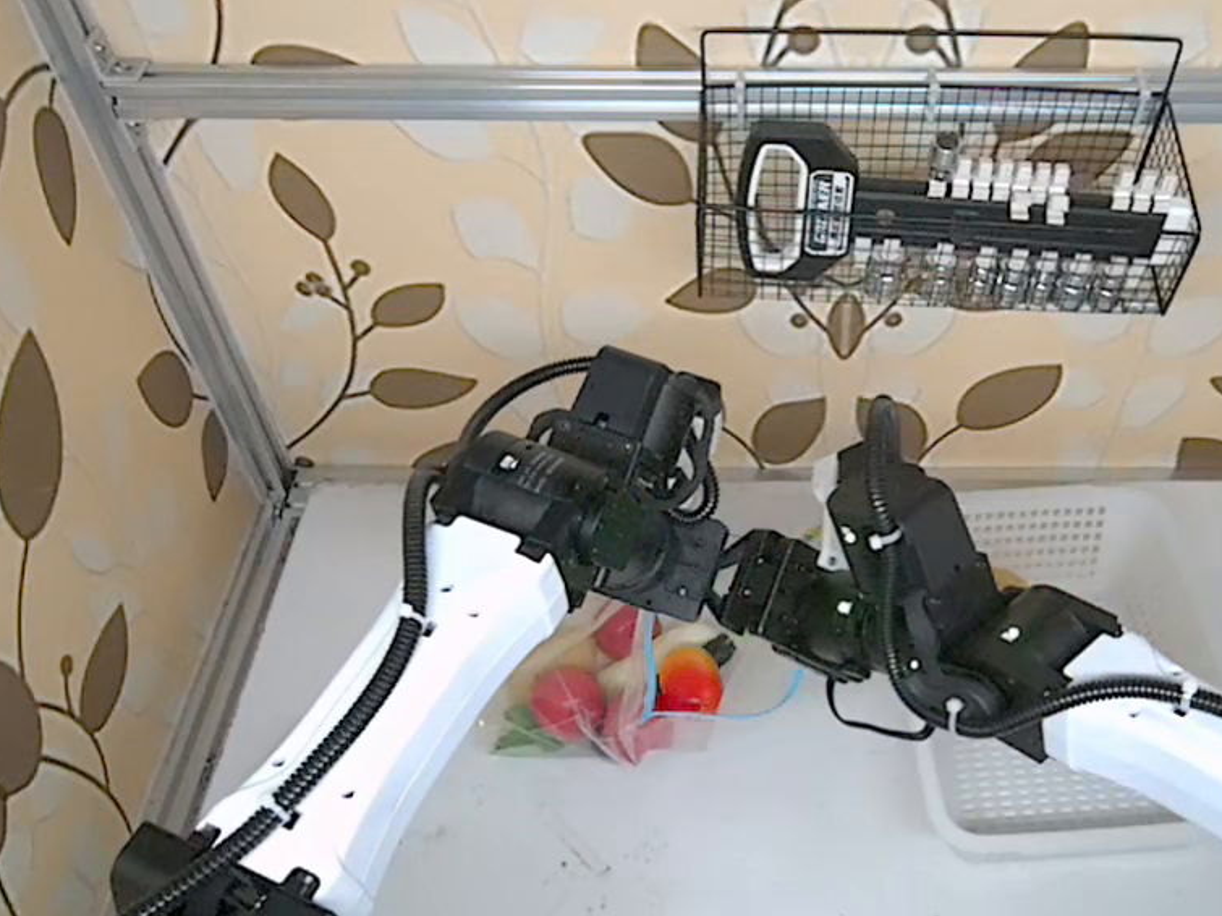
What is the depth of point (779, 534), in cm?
73.4
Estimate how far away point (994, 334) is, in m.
1.131
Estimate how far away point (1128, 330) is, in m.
1.123
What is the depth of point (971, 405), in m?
1.194
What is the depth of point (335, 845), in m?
0.460
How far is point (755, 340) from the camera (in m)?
1.137
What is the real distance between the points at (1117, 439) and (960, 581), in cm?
66.3
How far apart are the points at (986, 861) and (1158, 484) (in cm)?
50.6
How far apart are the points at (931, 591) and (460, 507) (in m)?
0.244
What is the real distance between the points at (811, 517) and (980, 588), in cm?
9.9
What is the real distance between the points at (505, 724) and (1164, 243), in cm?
63.6
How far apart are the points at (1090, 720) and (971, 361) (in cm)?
64.8
